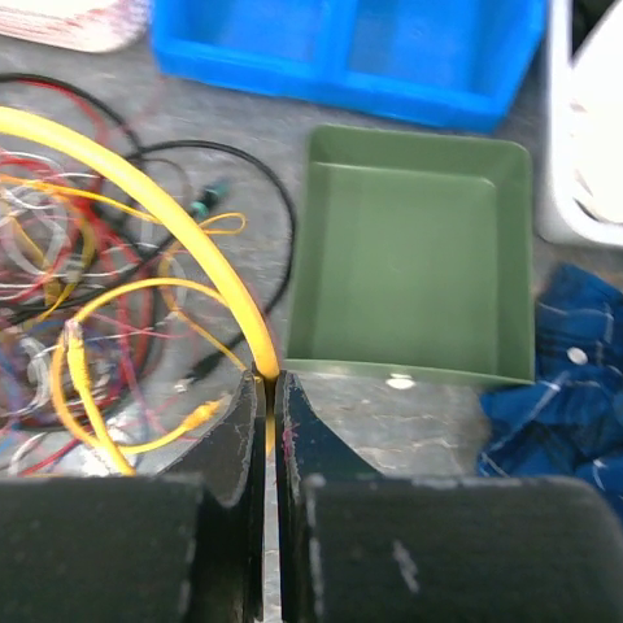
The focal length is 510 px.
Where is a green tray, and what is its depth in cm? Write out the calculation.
Location: (415, 240)
Edge pixels: (296, 246), (530, 264)
Apparent span = √((530 − 296)² + (264 − 246)²) = 235 px
True span ≈ 18.9 cm
Depth = focal length × true span ÷ apparent span = 510 × 18.9 ÷ 235 = 41.0 cm
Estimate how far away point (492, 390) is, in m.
0.411
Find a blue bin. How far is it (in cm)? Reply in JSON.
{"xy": [441, 64], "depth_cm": 49.1}
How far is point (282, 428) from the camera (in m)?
0.099
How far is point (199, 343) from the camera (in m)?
0.433
